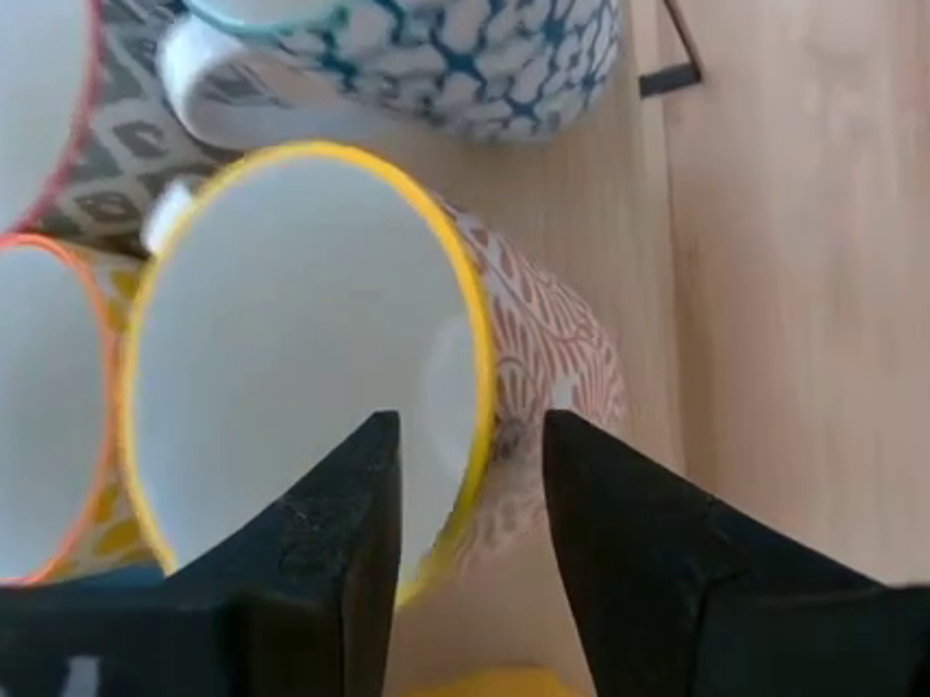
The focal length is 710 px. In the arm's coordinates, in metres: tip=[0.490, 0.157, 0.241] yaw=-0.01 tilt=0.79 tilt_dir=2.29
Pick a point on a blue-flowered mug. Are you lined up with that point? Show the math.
Blue-flowered mug: pixel (441, 18)
Where the gripper would land, going straight down: (747, 451)
Offset right in the image ~ -0.012 m
Offset up in the image ~ 0.082 m
Image right, in the arm's axes = (cos(yaw), sin(yaw)) = (cos(-0.01), sin(-0.01)) = (1.000, -0.010)
Image up, in the arm's axes = (-sin(yaw), cos(yaw)) = (0.010, 1.000)
Move = offset right * image right + offset up * image up = -0.012 * (1.000, -0.010) + 0.082 * (0.010, 1.000) = (-0.011, 0.082) m
New position = tip + move = (0.490, 0.157) + (-0.011, 0.082) = (0.479, 0.239) m
Length of the move = sqrt((-0.011)**2 + 0.082**2) = 0.083 m
Lined up (within 0.02 m)? 0.083 >= 0.02, so no
